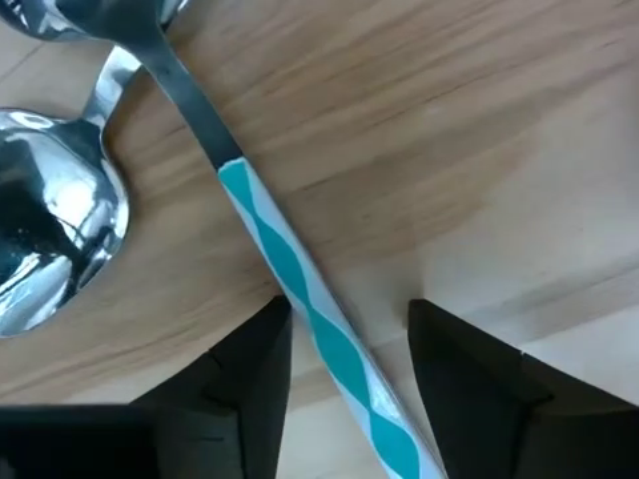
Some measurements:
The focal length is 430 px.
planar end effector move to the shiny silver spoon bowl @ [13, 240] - Left: 2.9 inches, then up: 1.0 inches.
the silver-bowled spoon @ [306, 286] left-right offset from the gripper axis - Left: 0.4 inches.
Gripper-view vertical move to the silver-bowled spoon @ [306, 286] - Up.
